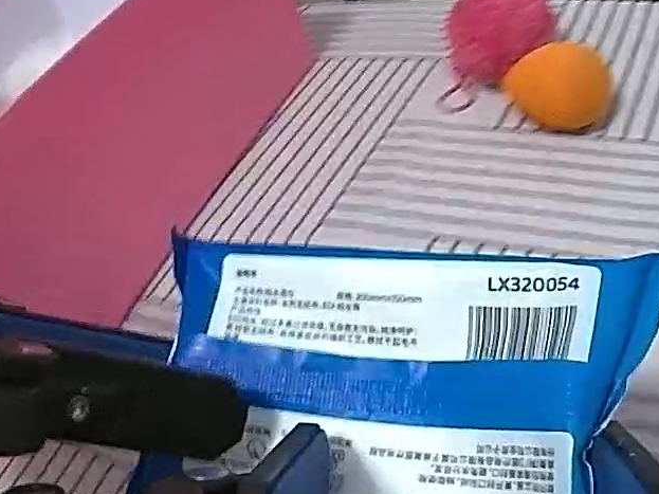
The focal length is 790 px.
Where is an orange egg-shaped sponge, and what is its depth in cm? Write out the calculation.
Position in the image: (555, 85)
Edges: (500, 86), (614, 86)
Size in the image = 614 - 500 = 114 px
Real size ≈ 5.4 cm
Distance = focal length * real size / size in the image = 790 * 5.4 / 114 = 37.4 cm
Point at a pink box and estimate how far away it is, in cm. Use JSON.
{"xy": [123, 125], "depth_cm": 31.7}
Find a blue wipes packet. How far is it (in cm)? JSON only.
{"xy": [418, 380], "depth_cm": 15.4}
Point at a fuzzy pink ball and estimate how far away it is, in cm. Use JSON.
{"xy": [500, 33], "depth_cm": 37.9}
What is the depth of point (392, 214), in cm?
34.3
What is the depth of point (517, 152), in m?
0.356
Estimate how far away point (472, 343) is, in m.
0.154
